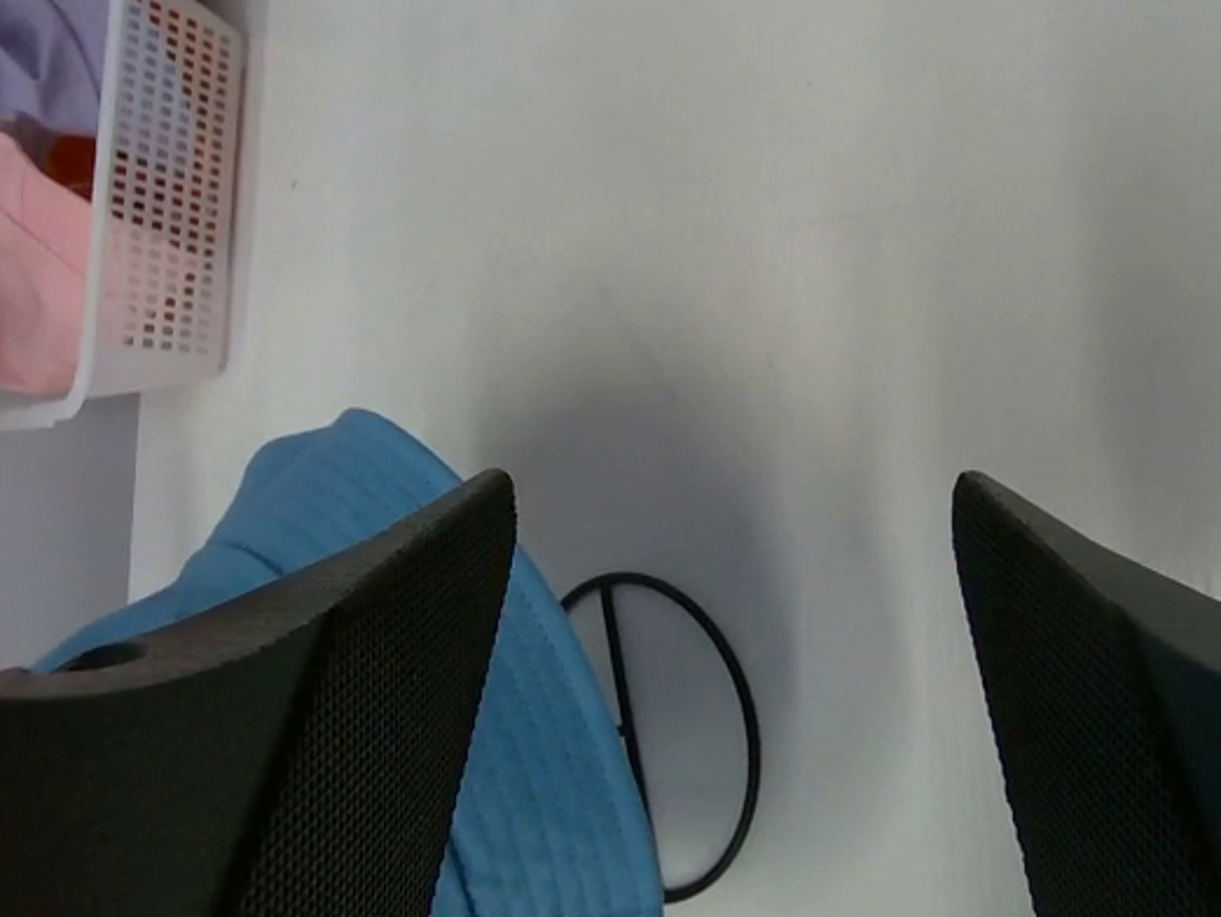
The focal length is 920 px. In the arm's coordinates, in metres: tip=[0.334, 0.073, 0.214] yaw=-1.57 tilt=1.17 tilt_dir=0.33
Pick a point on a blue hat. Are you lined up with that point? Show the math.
Blue hat: at (553, 845)
Where the gripper would land if it went straight down: (1096, 505)
Gap right in the picture ≈ -0.098 m
Gap up in the picture ≈ -0.087 m
Picture right, in the arm's axes = (cos(yaw), sin(yaw)) = (cos(-1.57), sin(-1.57)) = (0.001, -1.000)
Picture up, in the arm's axes = (-sin(yaw), cos(yaw)) = (1.000, 0.001)
Move = gap right × picture right + gap up × picture up = -0.098 × (0.001, -1.000) + (-0.087) × (1.000, 0.001) = (-0.087, 0.098) m
Goal = tip + move = (0.334, 0.073) + (-0.087, 0.098) = (0.247, 0.171) m
Length of the move = √((-0.087)² + 0.098²) = 0.131 m
Lined up (within 0.02 m)? 0.131 ≥ 0.02, so no
